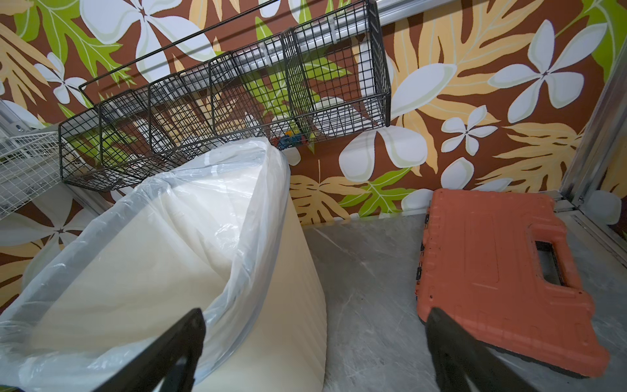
(1) tool tip to the orange-red tool case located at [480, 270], distance please
(Unit: inches)
Solution: 14.0
